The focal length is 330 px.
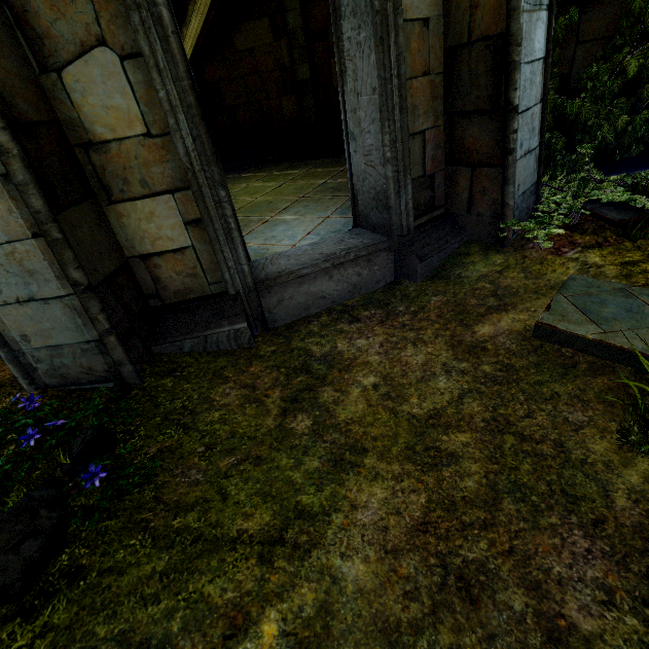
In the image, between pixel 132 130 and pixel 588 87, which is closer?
pixel 132 130

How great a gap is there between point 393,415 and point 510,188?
262 centimetres

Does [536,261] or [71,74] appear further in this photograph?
[536,261]

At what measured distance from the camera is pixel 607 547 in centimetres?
150

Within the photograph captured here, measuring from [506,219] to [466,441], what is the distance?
2.52 meters

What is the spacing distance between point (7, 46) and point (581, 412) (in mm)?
4264

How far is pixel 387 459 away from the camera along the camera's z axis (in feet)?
6.68

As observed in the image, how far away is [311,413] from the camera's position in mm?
2429

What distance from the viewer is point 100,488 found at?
1.94 m

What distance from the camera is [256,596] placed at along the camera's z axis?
1.47 metres

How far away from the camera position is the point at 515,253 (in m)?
3.50

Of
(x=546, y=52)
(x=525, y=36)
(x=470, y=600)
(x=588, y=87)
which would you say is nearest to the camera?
(x=470, y=600)

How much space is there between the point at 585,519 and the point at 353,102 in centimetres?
371

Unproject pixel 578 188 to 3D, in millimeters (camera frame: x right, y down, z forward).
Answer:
(3097, -1659, 4029)

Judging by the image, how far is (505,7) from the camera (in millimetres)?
2719

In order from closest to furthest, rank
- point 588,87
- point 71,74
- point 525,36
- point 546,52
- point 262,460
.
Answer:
1. point 262,460
2. point 71,74
3. point 525,36
4. point 546,52
5. point 588,87

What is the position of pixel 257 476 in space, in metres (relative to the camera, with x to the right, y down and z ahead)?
(-0.40, 0.92, 1.99)

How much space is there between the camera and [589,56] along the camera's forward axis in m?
4.17

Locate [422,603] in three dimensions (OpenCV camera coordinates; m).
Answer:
(0.42, 1.21, 1.43)

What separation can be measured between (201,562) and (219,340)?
1.92 m

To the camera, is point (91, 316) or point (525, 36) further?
point (525, 36)

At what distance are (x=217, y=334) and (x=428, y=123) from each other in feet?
9.93

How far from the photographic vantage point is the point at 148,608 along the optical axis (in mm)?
1439
